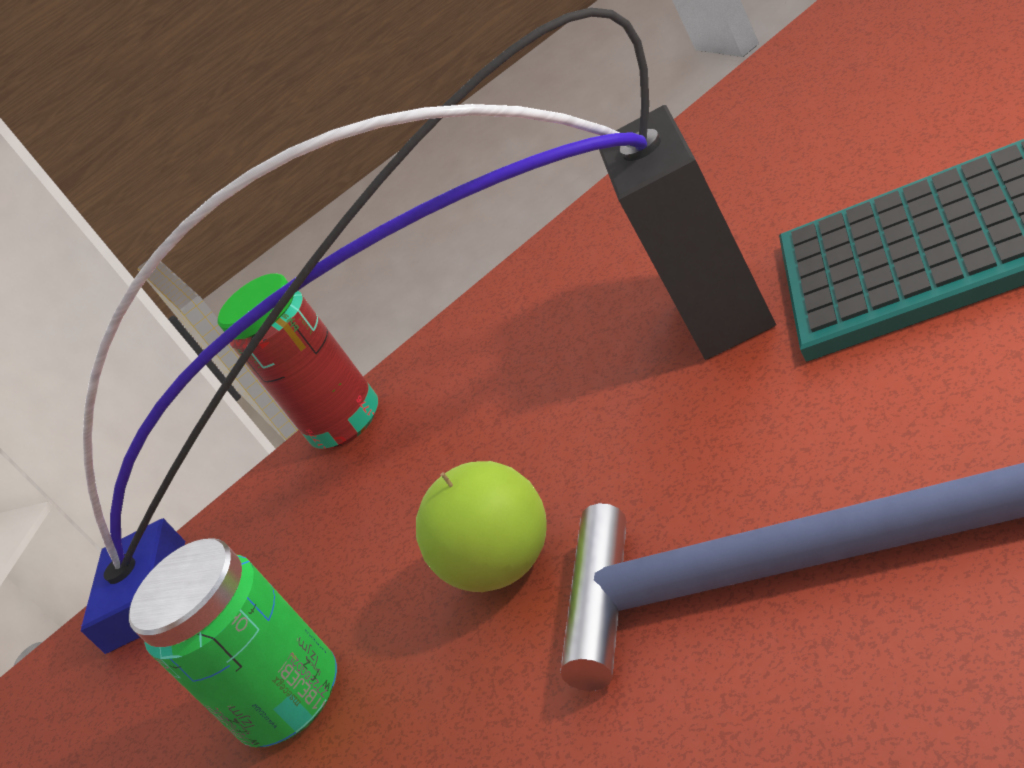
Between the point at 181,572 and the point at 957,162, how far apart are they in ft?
1.848

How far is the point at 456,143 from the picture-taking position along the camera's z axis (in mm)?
3769

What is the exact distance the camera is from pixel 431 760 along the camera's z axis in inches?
26.80

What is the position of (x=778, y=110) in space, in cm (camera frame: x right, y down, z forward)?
(21.4, -22.0, 102.0)

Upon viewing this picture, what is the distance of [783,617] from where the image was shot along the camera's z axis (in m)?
0.635

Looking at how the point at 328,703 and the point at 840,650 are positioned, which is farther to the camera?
the point at 328,703

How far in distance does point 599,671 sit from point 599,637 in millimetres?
17

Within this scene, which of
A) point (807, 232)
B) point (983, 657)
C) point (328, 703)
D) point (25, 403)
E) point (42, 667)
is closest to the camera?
point (983, 657)

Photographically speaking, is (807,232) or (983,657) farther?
(807,232)

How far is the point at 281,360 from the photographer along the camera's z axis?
2.994ft

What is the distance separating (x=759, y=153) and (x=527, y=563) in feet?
1.383

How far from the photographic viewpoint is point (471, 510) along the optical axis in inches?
28.12

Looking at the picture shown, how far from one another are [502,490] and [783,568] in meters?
0.167

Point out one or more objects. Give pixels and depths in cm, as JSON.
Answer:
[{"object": "hammer", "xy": [756, 556], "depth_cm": 64.5}]

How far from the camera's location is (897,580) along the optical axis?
0.618 meters

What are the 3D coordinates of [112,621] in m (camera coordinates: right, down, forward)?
(-0.281, 0.167, 0.894)

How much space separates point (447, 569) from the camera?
2.375ft

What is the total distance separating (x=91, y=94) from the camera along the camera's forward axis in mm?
3503
